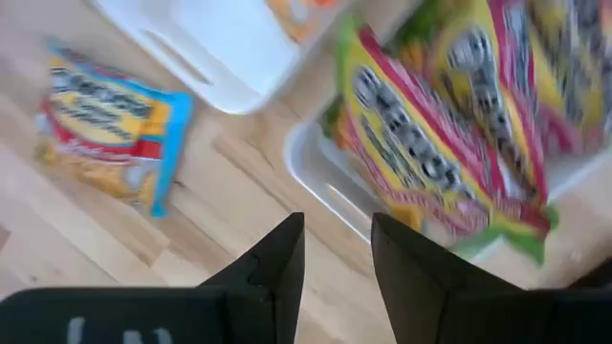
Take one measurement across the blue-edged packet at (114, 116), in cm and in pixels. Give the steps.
Physical size ≈ 9.9 cm
Opposite edges: (89, 182), (129, 78)
Size in the image = √((129 - 89)² + (182 - 78)²) = 111 px
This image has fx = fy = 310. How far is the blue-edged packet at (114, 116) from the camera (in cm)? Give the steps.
Distance from the camera = focal length × physical size / size in the image = 310 × 9.9 / 111 = 27.6 cm
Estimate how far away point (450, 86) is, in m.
0.157
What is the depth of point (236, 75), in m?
0.264
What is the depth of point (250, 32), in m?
0.253
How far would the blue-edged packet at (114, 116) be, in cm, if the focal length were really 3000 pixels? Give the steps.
Distance from the camera = focal length × physical size / size in the image = 3000 × 9.9 / 111 = 267.6 cm
